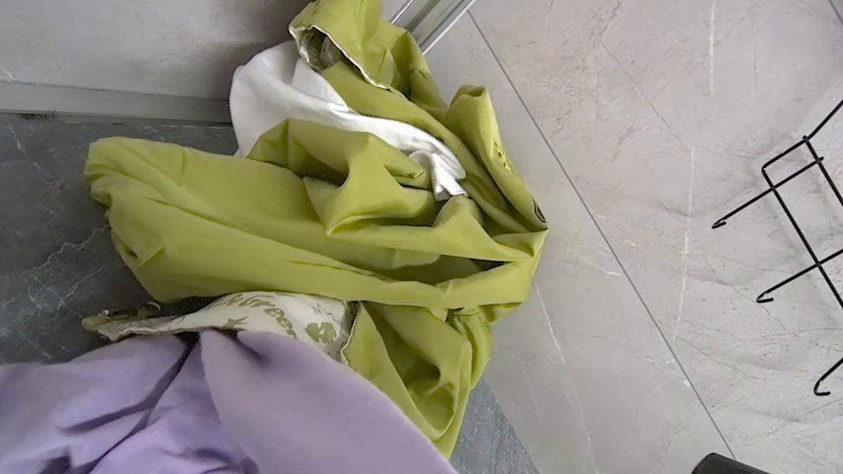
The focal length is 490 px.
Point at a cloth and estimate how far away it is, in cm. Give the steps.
Position in the image: (283, 90)
Edges: (230, 91), (433, 136)
Span in pixels = √((433 − 230)² + (136 − 91)²) = 208 px
Real span ≈ 15.6 cm
Distance from the camera = focal length × real span ÷ span in pixels = 490 × 15.6 ÷ 208 = 36.8 cm
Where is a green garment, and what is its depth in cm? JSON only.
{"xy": [321, 217], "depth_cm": 29.2}
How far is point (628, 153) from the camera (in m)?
0.489
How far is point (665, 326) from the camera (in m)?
0.517
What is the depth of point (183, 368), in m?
0.219
